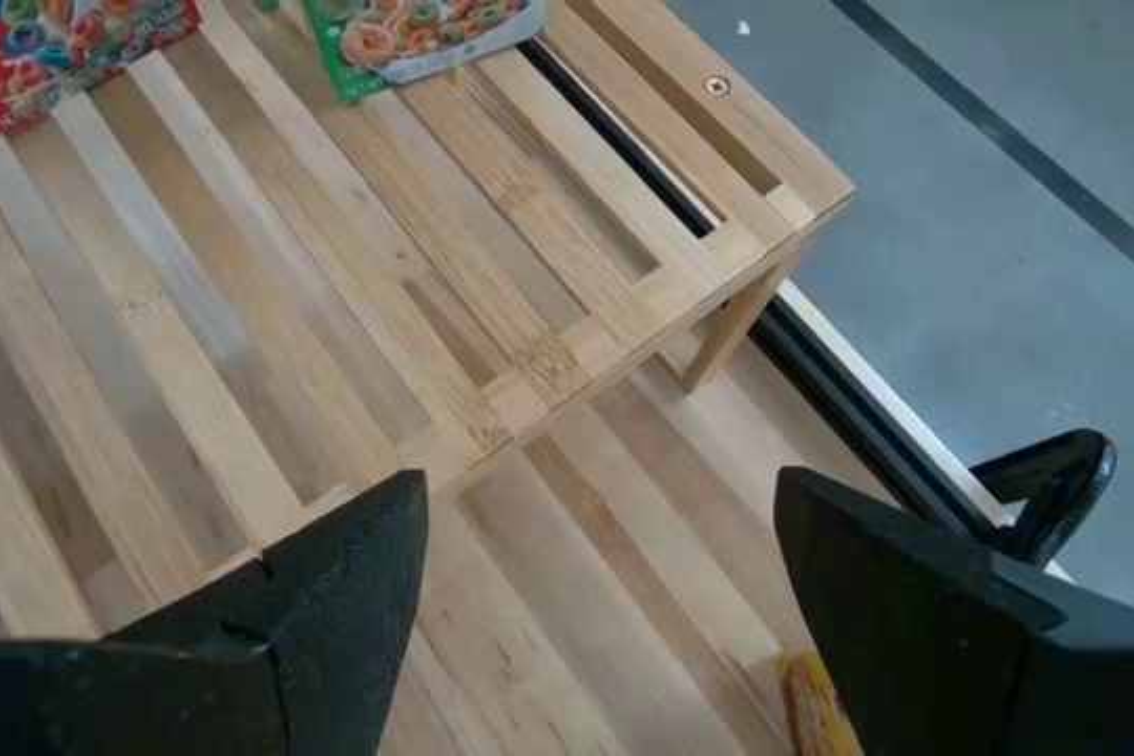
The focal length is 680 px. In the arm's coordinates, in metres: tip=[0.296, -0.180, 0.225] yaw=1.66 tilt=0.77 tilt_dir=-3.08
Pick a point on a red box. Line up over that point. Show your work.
Red box: at (19, 53)
Spot straight below the gripper: (553, 616)
Error right in the picture ≈ -0.161 m
Error up in the picture ≈ 0.136 m
Picture right, in the arm's axes = (cos(yaw), sin(yaw)) = (cos(1.66), sin(1.66)) = (-0.089, 0.996)
Picture up, in the arm's axes = (-sin(yaw), cos(yaw)) = (-0.996, -0.089)
Move = error right · picture right + error up · picture up = -0.161 · (-0.089, 0.996) + 0.136 · (-0.996, -0.089) = (-0.121, -0.172) m
Goal = tip + move = (0.296, -0.180) + (-0.121, -0.172) = (0.175, -0.352) m
Distance to move = √((-0.121)² + (-0.172)²) = 0.210 m
Lined up already (within 0.02 m)? 0.210 ≥ 0.02, so no
